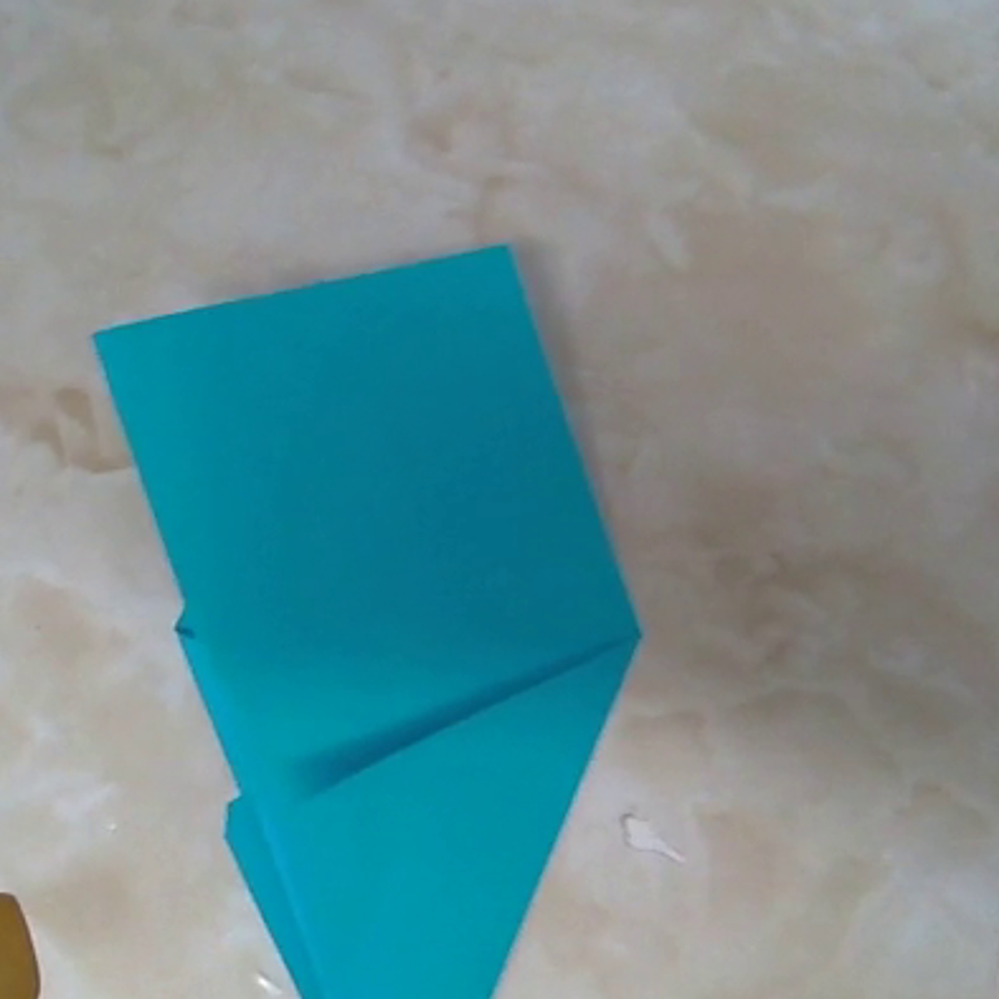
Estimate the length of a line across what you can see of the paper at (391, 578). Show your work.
Actual span ≈ 16.0 cm
Edge pixels: (314, 287), (498, 983)
Apparent span = √((498 − 314)² + (983 − 287)²) = 720 px
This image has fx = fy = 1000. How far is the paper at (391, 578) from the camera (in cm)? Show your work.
Depth = focal length × actual span ÷ apparent span = 1000 × 16.0 ÷ 720 = 22.2 cm
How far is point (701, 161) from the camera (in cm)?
26.1
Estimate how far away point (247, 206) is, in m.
0.260
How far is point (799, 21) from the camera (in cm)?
26.7
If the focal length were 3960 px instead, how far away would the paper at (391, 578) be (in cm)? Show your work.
Depth = focal length × actual span ÷ apparent span = 3960 × 16.0 ÷ 720 = 88.0 cm
